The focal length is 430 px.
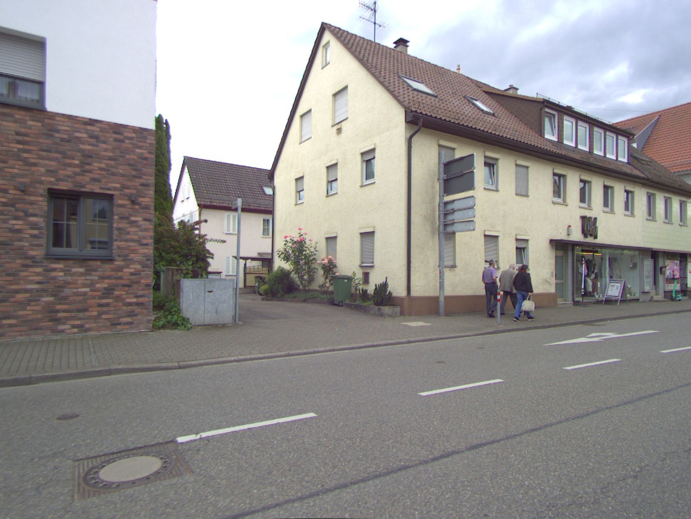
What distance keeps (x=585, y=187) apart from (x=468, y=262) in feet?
28.2

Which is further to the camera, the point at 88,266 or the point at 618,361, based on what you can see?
the point at 88,266

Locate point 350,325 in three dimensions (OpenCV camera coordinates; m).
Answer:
(0.12, 1.55, 10.48)

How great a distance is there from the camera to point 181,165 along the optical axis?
32363 millimetres

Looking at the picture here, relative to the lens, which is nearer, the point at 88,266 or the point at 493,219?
the point at 88,266

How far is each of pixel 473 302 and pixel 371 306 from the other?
4057mm

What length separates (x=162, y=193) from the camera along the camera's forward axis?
17526mm

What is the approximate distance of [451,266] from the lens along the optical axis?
14.5 m

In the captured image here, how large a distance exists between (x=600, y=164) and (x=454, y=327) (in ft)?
43.1

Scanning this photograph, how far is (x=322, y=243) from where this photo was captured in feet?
55.8

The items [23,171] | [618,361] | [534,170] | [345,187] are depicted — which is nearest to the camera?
[618,361]

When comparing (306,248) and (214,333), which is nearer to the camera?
(214,333)

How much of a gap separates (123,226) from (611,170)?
816 inches

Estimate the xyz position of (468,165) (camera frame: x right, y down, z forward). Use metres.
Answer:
(3.60, -2.65, 12.78)

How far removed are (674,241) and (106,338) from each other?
2880cm

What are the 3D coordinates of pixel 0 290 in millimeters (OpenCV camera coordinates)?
(-6322, 547, 7435)

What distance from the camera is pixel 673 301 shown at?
20.5 meters

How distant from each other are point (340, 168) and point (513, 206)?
6.75m

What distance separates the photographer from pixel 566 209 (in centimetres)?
1861

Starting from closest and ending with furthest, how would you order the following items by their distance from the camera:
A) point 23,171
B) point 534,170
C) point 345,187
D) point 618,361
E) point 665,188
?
point 618,361 < point 23,171 < point 345,187 < point 534,170 < point 665,188

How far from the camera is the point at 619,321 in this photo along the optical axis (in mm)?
13106

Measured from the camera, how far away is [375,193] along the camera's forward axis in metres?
14.2

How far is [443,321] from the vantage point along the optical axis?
11.7 metres
